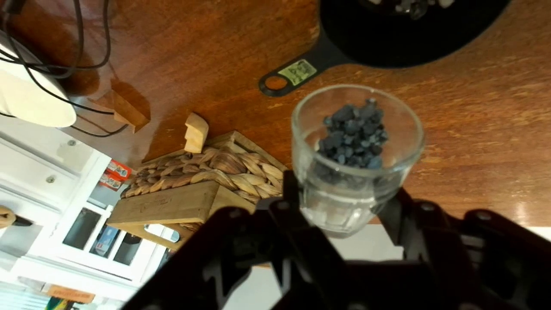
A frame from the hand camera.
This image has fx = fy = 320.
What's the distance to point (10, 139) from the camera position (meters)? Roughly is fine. Roughly 1.29 m from the viewpoint.
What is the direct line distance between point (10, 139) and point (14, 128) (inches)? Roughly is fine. It comes to 2 in.
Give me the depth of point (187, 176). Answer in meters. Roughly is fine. It's roughly 0.40 m from the lens.
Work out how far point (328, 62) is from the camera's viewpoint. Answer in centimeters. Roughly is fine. Close to 20 cm.
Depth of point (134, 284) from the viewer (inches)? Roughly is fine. I'd say 69 in.
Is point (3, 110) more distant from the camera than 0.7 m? no
